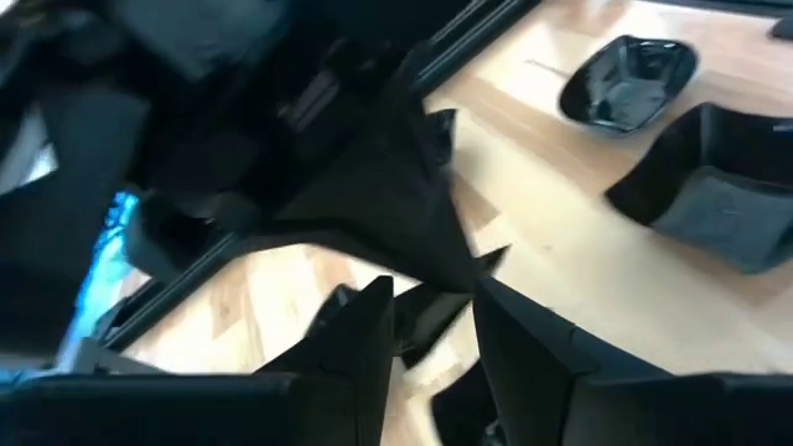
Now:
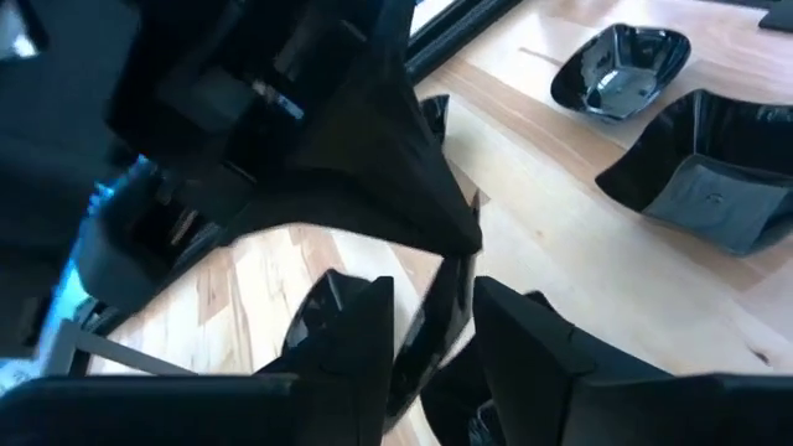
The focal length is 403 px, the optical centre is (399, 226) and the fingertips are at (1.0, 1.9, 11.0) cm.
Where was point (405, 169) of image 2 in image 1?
[405, 206]
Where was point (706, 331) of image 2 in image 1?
[721, 349]
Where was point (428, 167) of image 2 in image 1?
[427, 204]
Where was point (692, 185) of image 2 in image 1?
[701, 197]
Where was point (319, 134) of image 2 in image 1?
[324, 181]
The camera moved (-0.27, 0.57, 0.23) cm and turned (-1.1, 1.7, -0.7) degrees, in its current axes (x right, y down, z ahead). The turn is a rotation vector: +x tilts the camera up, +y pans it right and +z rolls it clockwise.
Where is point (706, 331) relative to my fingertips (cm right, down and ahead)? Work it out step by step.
Same point in image 1: (721, 349)
Lens distortion: small
With the camera's turn undone = (721, 349) rotated by (1.1, -1.7, 0.7) degrees = (699, 342)
Parallax in y = 342 - 331 = 11 px
Pixels from centre = 342 - 226 = 116 px
Depth = (focal length · move down - pixels from centre · move ahead) / parallax = (403 · 0.57 - 116 · 0.23) / 11 = (229.71 - 26.68) / 11 = 203.03 / 11 = 18.5 cm
Right of the camera ≈ 14.4 cm
Down from the camera ≈ 4.9 cm
From the fingertips = (right, down, depth) - fingertips = (14.4, 4.9, 18.5) - (1.0, 1.9, 11.0) = (13.4, 3.0, 7.5) cm
If I closed now, would that point be between the fingertips? no
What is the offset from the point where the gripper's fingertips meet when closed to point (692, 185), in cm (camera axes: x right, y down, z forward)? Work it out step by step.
Same point in image 1: (701, 197)
Lens distortion: small
With the camera's turn undone = (701, 197) rotated by (1.1, -1.7, 0.7) degrees = (684, 193)
Parallax in x = 684 - 692 = -8 px, too small to triangulate
Estimated depth ≈ 23.4 cm
Right of the camera ≈ 17.3 cm
Down from the camera ≈ -2.4 cm
From the fingertips = (right, down, depth) - fingertips = (17.3, -2.4, 23.4) - (1.0, 1.9, 11.0) = (16.3, -4.3, 12.4) cm
If I closed now, would that point be between the fingertips? no
